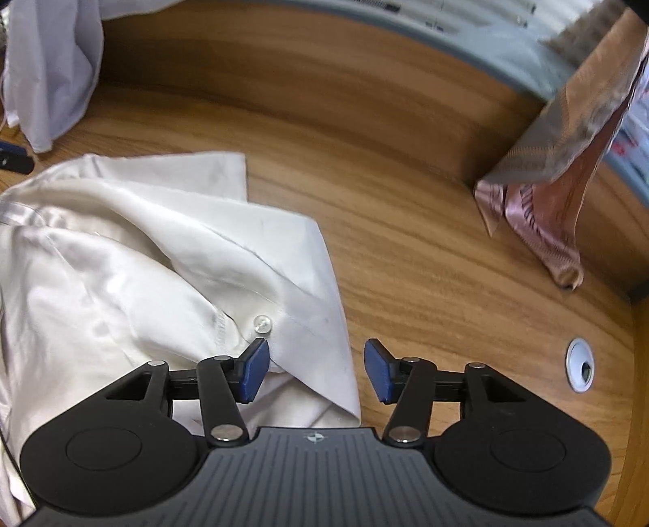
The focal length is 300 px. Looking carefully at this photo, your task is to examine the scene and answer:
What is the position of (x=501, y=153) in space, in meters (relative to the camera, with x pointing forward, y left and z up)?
(0.242, -0.186, 0.131)

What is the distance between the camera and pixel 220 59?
257mm

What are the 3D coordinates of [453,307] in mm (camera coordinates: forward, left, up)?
(202, -99, -15)

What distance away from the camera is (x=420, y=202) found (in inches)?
9.34

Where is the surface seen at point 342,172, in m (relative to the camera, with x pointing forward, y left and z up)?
(0.242, -0.025, 0.094)

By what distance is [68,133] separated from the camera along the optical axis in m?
0.240

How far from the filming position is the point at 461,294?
207 millimetres

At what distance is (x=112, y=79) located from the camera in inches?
11.46

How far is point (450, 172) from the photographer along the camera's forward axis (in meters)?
0.276

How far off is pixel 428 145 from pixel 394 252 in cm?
13.9

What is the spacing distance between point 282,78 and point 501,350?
1.033 ft

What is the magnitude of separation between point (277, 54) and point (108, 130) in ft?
0.630

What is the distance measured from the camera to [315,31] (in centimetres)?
20.7

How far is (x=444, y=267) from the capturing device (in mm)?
214

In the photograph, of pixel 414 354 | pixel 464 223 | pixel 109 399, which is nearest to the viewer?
pixel 109 399

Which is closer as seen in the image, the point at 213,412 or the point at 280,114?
the point at 213,412

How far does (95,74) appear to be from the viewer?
0.241 m

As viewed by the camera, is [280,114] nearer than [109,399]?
No

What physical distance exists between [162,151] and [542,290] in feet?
1.186

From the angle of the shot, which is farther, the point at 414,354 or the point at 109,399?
the point at 414,354

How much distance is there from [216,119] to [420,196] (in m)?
0.204

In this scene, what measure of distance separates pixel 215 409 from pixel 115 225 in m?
0.171

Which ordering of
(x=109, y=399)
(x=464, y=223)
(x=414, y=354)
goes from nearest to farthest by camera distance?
(x=109, y=399) < (x=414, y=354) < (x=464, y=223)
